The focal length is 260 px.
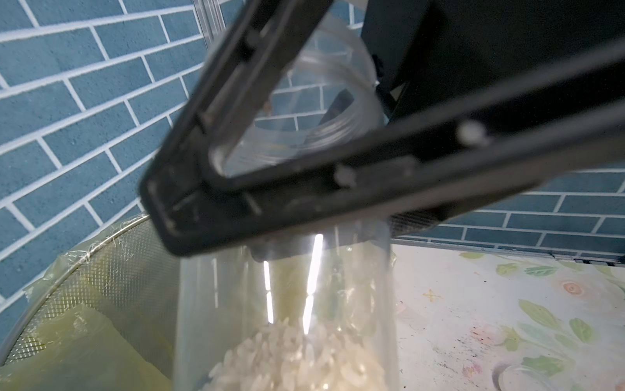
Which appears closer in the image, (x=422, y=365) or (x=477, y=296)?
(x=422, y=365)

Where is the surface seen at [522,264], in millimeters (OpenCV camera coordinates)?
(381, 122, 521)

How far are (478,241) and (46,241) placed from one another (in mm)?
759

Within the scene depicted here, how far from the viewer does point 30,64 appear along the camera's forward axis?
0.861 ft

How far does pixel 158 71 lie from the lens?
414 millimetres

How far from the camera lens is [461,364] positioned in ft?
1.26

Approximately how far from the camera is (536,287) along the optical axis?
0.48 metres

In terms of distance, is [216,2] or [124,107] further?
[216,2]

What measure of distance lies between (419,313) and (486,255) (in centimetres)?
19.7

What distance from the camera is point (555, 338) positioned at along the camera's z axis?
0.41 m

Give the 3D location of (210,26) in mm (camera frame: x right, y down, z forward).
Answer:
(-194, -293, 507)

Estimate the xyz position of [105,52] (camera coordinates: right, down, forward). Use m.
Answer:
(-0.274, -0.177, 0.336)

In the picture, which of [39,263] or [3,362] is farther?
[39,263]

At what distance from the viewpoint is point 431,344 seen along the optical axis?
0.41 metres

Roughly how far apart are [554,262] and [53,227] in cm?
78.5

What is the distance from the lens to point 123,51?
36.0cm

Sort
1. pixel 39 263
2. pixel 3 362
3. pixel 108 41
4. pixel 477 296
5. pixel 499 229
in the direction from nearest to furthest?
pixel 3 362
pixel 39 263
pixel 108 41
pixel 477 296
pixel 499 229

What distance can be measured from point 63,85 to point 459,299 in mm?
644

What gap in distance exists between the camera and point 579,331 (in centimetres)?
41.6

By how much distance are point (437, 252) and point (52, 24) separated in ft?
2.23

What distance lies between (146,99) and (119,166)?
0.11 m

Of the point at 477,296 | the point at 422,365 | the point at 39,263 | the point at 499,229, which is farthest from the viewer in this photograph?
the point at 499,229

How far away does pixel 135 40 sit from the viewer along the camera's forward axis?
0.38 metres
